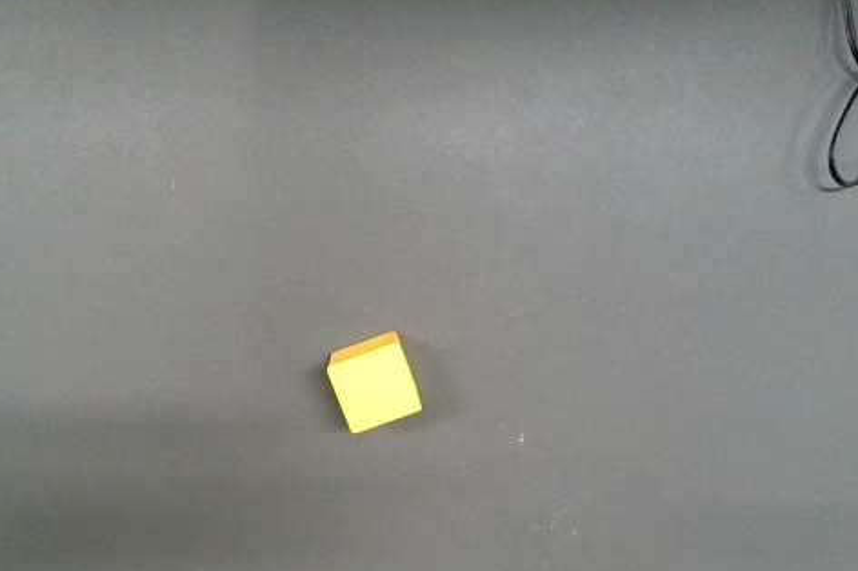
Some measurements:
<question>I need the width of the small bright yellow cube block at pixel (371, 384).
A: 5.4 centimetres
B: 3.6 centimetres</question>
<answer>A</answer>
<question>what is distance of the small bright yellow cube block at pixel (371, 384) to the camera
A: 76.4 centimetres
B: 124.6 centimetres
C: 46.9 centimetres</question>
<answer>C</answer>
